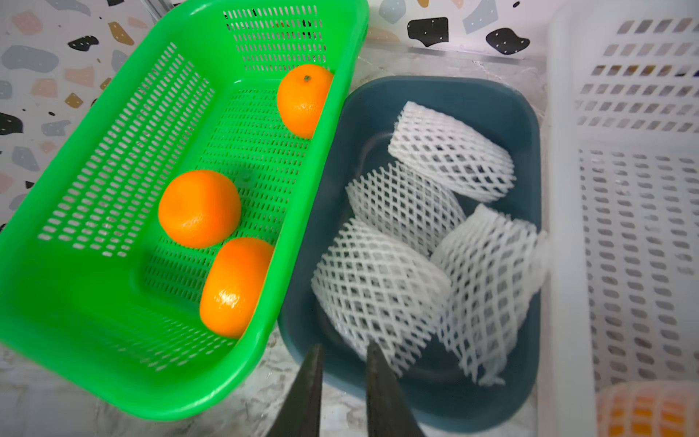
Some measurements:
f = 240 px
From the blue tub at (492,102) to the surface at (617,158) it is 0.129m.
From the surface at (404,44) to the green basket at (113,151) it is 0.398m.
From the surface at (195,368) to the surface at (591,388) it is 0.204m.
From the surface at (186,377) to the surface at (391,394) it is 0.140m.
